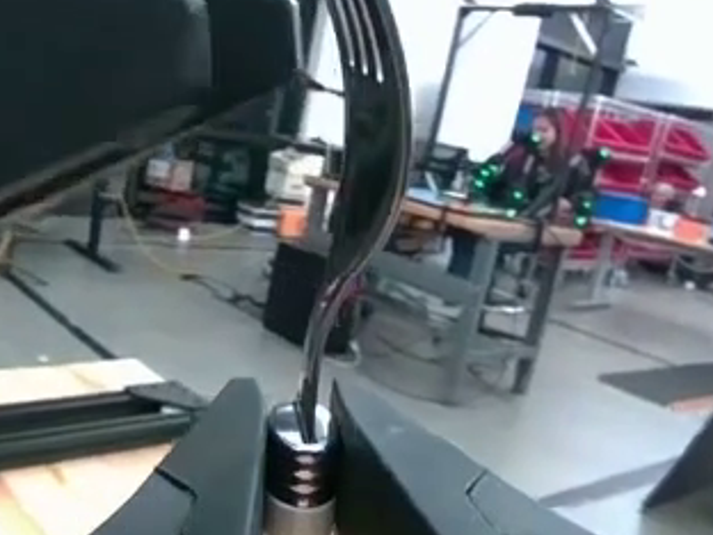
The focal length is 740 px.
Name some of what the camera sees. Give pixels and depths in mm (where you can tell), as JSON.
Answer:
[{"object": "white-handled fork", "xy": [369, 161]}, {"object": "tines", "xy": [348, 1], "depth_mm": 82}]

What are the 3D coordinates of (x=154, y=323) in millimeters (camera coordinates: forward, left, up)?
(3521, 989, -272)

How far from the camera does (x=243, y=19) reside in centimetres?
10.2

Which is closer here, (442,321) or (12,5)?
(12,5)

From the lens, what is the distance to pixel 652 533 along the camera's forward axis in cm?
257.4

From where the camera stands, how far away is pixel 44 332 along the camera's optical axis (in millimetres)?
3124

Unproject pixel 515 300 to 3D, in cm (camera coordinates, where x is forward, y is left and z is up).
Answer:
(385.1, -76.5, -16.7)

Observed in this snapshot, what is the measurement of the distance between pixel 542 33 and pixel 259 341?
2672mm

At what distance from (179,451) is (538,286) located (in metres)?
3.73

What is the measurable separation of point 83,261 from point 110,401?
13.373 ft

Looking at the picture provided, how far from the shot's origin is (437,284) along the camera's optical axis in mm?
3573

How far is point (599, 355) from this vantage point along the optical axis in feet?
15.41

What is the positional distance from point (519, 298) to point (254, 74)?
388.5cm

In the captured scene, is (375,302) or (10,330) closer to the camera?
(10,330)

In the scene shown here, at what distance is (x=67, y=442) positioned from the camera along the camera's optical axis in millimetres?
556

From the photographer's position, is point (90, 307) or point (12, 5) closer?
point (12, 5)

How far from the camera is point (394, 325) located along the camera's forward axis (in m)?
4.02

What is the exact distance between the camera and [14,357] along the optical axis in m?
2.76
